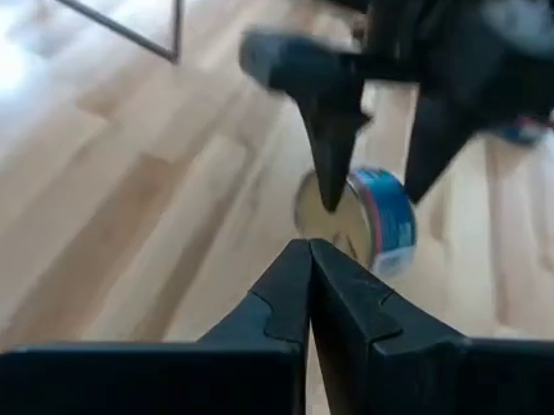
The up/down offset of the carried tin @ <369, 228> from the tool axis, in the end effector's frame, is 5.3 centimeters down.
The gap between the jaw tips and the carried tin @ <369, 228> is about 14.8 centimeters.
